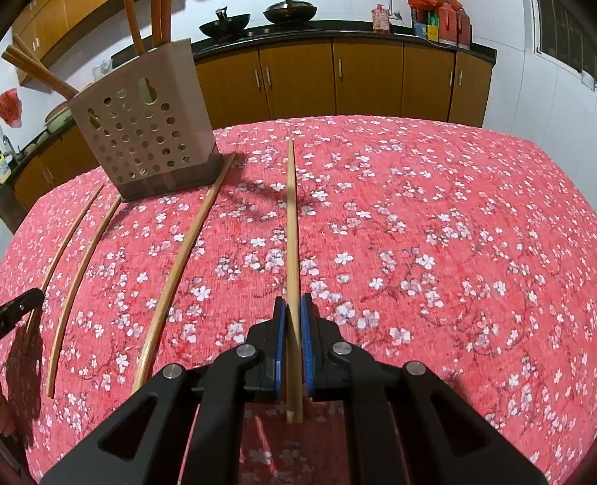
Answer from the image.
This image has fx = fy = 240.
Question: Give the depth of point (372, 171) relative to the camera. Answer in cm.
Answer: 21.5 cm

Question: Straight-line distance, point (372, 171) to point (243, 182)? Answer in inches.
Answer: 4.9 in

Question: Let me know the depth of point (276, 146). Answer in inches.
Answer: 10.2 in

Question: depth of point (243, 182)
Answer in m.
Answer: 0.218 m

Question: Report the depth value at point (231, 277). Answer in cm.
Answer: 15.0 cm

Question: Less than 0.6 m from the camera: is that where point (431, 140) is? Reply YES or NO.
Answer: YES

